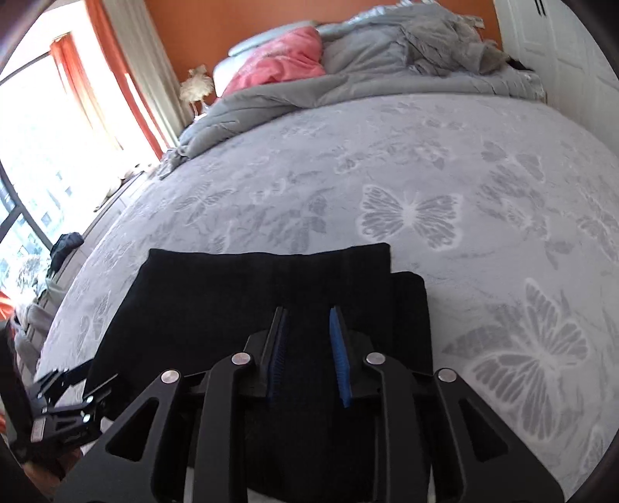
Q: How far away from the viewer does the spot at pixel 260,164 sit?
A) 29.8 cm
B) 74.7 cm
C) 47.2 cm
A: C) 47.2 cm
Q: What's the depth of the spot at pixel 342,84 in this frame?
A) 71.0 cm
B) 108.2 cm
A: A) 71.0 cm
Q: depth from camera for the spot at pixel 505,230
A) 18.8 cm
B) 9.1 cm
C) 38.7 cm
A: A) 18.8 cm
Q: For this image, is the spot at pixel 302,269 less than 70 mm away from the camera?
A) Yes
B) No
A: B) No
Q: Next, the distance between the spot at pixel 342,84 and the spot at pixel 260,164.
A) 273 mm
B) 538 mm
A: B) 538 mm
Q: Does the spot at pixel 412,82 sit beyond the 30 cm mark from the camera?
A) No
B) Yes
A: B) Yes
